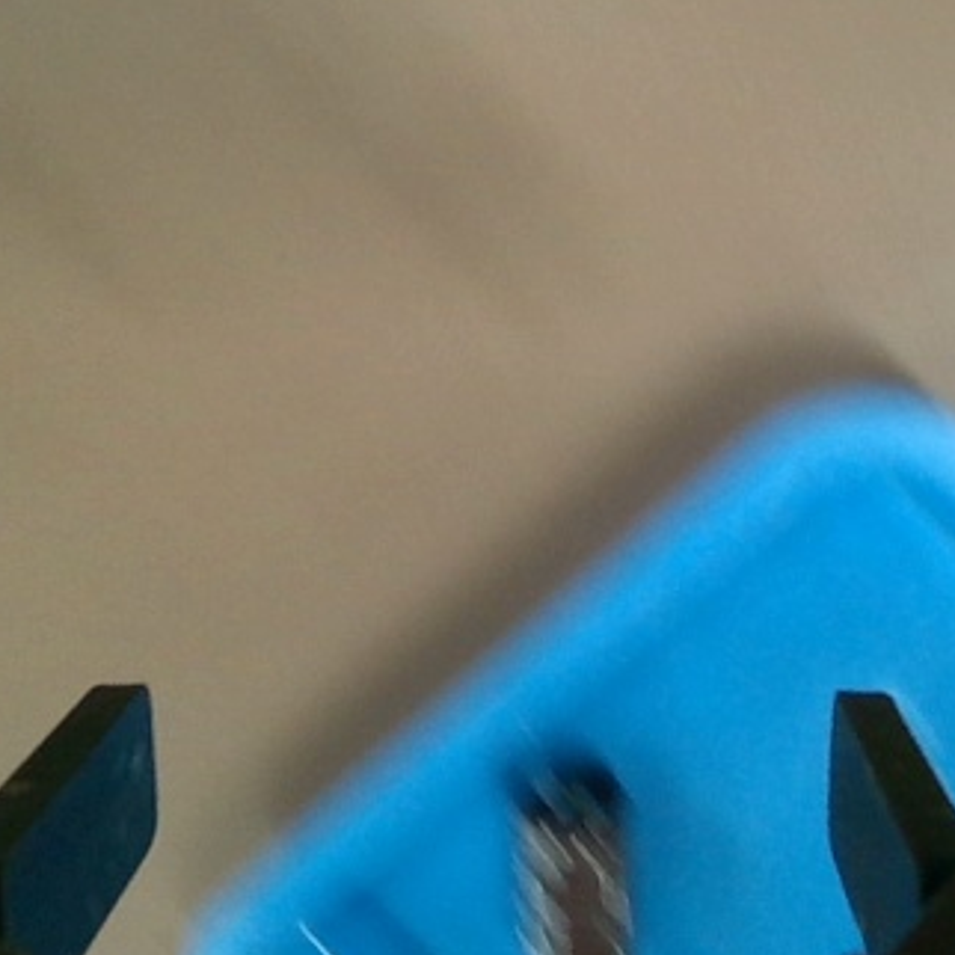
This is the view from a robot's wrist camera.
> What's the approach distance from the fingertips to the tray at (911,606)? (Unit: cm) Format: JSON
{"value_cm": 12.7}
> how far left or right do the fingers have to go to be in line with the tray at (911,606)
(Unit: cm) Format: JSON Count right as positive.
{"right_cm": 9.9}
